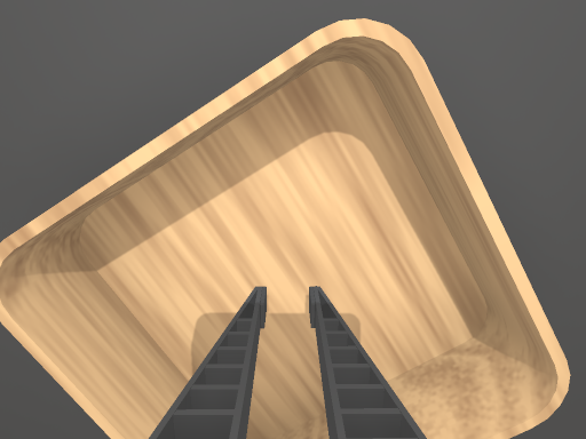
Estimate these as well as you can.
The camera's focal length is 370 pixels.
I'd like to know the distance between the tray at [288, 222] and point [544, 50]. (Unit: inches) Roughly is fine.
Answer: 5 in
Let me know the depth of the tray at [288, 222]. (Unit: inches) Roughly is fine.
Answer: It's roughly 6 in from the lens.
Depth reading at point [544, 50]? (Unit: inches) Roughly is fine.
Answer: Somewhere near 6 in.
